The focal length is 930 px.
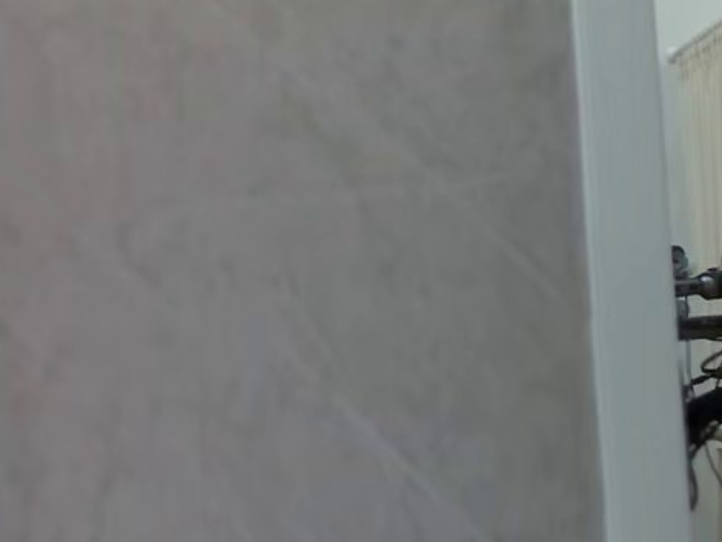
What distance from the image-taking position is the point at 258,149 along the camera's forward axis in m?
0.631

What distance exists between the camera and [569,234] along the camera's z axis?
25.83 inches

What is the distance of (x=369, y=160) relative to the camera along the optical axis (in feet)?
2.101

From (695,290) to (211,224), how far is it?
1.426 m

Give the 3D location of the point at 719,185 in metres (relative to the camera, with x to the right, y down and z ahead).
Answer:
(1.188, -0.285, 3.085)

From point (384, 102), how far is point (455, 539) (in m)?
0.302

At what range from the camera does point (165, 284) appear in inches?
24.00

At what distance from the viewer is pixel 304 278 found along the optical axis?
62.3cm

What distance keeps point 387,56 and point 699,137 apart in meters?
2.813

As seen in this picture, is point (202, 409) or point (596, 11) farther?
point (596, 11)

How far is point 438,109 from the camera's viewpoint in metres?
0.653

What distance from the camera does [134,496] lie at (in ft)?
1.933

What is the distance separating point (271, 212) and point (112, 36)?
156 mm

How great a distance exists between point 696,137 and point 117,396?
9.807 ft

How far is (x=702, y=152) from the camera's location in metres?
3.177

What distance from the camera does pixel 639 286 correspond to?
25.61 inches

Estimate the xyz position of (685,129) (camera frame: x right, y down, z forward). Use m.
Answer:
(1.149, -0.499, 3.299)

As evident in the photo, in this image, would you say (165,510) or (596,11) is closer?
(165,510)

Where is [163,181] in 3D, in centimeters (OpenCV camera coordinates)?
(-13.0, -5.9, 61.8)

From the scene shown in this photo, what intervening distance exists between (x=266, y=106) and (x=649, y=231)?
11.05 inches
